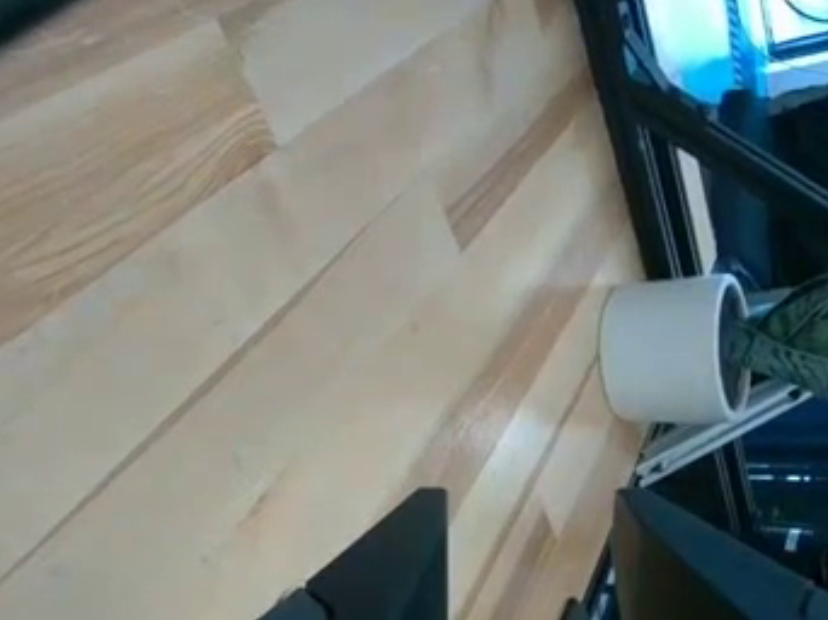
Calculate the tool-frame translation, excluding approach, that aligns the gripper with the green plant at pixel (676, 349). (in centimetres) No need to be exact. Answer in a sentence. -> Aligning the claw with the green plant at pixel (676, 349) in gripper coordinates takes 12 centimeters right and 8 centimeters down.
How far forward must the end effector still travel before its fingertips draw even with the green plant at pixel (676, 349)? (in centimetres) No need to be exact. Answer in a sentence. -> The axial distance from the jaws to the green plant at pixel (676, 349) is 37 centimeters.
